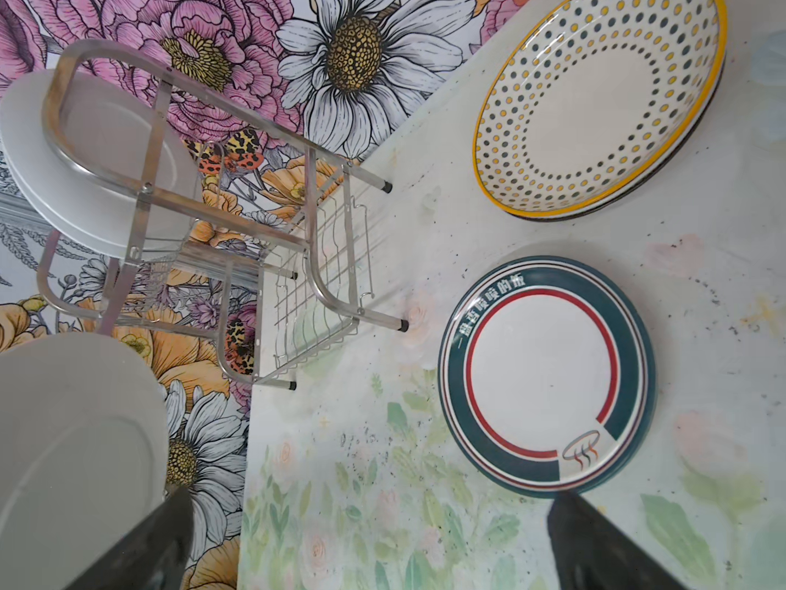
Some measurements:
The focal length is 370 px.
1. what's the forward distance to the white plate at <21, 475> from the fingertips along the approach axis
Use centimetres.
5.5cm
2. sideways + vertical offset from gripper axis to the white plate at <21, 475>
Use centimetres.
Left by 15.5cm and down by 5.1cm
